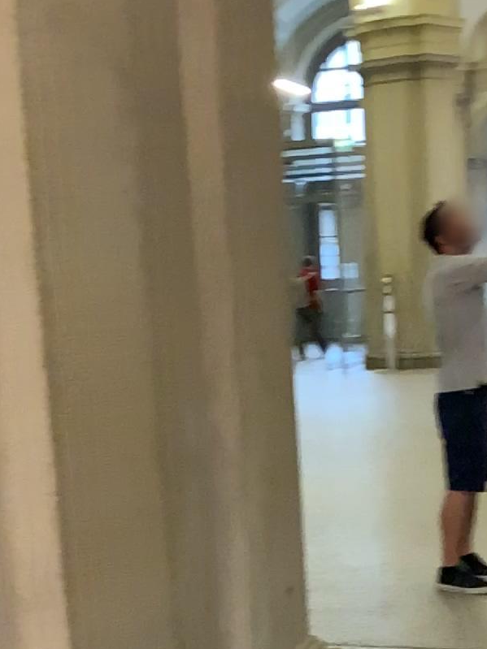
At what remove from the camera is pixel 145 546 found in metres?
3.02

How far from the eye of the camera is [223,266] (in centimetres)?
369

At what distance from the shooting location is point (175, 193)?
11.5 feet

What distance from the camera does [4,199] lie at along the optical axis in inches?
104
